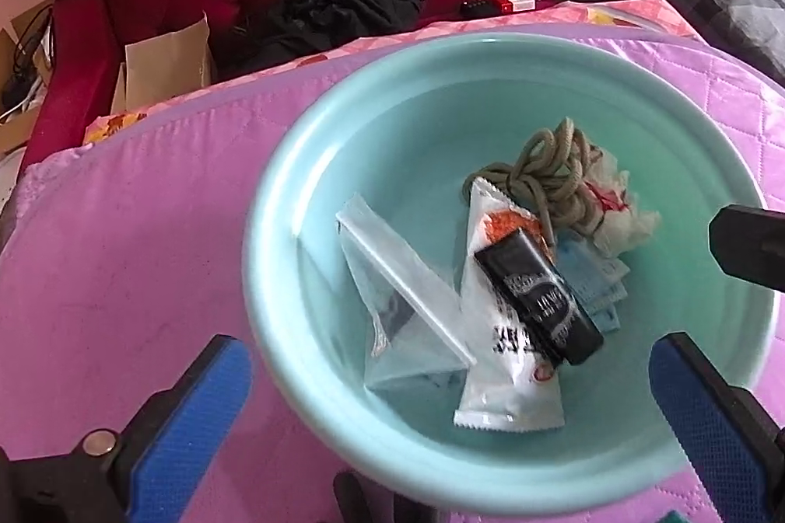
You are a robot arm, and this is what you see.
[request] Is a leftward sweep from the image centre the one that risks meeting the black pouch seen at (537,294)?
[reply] No.
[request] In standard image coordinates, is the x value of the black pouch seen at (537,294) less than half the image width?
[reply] No.
